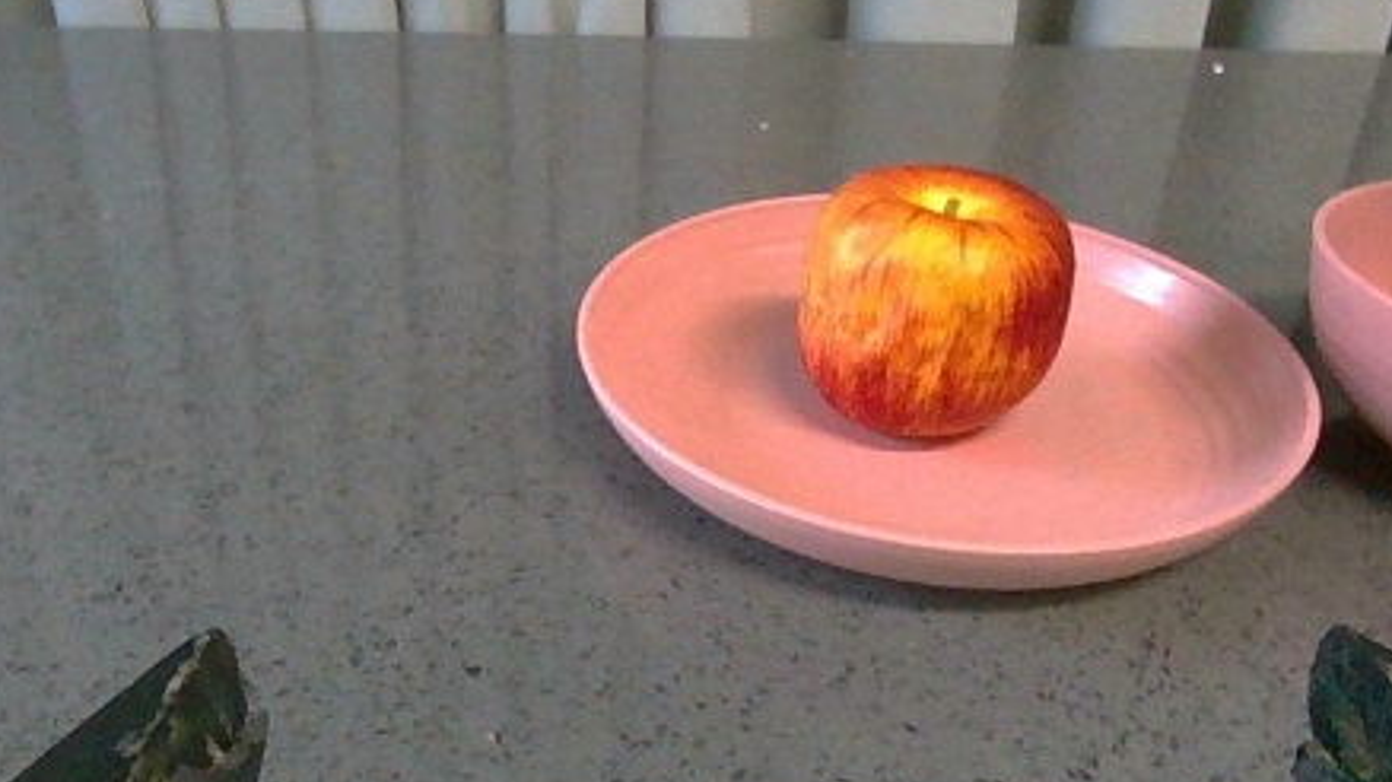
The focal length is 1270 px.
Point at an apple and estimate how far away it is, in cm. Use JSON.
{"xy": [935, 300], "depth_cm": 30.4}
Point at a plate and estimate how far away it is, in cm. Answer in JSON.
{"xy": [1167, 424], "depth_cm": 34.8}
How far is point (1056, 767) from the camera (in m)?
0.246
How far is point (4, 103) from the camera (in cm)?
60.5
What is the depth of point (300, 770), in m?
0.243
